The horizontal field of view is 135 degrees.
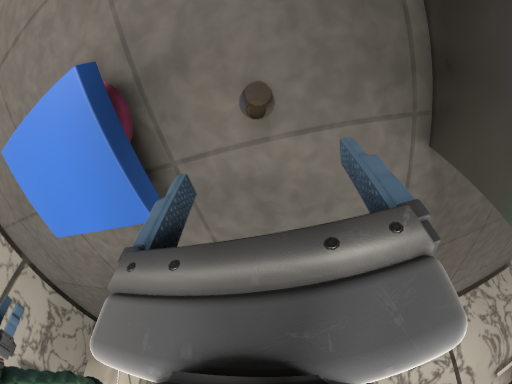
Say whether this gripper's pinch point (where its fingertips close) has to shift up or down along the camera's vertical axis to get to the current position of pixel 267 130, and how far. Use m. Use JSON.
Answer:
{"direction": "up", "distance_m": 0.092}

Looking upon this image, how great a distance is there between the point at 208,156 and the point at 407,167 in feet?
1.418

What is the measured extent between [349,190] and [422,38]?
1.179ft

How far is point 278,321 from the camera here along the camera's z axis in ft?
0.141

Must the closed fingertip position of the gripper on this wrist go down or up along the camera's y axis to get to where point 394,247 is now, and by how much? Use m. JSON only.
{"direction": "down", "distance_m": 0.032}

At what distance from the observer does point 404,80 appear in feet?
0.976

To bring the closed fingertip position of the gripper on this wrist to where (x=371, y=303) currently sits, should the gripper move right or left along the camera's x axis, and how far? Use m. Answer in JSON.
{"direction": "right", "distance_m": 0.021}

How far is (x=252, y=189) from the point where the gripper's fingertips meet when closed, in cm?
29.9

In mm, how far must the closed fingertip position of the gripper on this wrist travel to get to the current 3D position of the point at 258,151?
255

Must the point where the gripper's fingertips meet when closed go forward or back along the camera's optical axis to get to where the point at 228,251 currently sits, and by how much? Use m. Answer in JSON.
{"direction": "back", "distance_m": 0.086}

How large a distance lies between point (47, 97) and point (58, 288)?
63.71 inches

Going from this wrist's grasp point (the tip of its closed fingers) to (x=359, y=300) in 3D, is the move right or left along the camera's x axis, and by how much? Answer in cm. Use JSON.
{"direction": "right", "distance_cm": 1.8}

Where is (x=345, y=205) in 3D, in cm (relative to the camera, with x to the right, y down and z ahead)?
(20.6, 3.1, 46.9)

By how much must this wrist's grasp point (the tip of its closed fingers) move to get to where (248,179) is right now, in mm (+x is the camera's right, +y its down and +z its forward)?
(-20, -8, 285)

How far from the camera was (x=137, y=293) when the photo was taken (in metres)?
0.061

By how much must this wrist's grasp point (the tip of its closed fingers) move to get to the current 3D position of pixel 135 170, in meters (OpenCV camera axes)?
(-0.197, -0.017, 0.156)

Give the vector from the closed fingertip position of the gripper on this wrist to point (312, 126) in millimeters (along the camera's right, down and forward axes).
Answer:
(96, -100, 215)

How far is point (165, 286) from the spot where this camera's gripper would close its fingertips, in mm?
109

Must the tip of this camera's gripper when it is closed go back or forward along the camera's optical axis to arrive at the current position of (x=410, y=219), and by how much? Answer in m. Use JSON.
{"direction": "back", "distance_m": 0.097}

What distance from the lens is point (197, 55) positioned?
297mm
